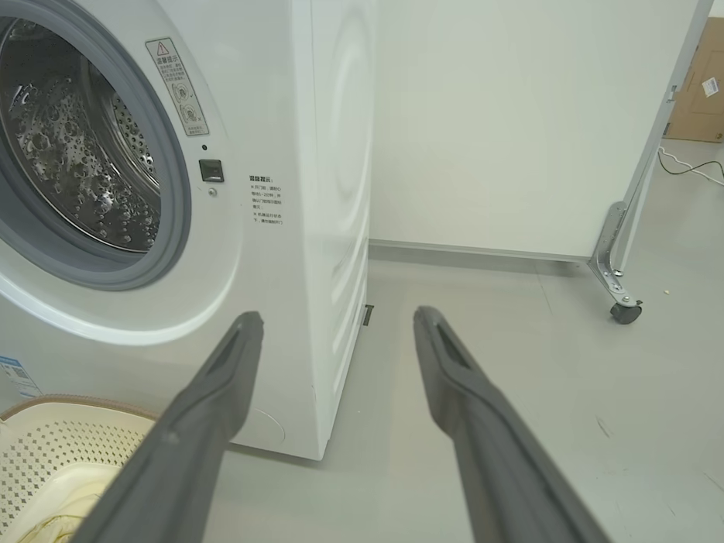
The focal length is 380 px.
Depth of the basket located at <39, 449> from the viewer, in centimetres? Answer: 51.8 cm
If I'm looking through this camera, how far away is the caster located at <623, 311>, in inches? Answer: 33.8 in
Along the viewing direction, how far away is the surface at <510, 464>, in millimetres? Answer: 71 mm
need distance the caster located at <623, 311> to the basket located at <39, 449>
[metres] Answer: 1.097 m
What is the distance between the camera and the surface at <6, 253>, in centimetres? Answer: 46.7 cm
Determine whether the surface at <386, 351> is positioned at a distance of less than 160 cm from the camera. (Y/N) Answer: Y
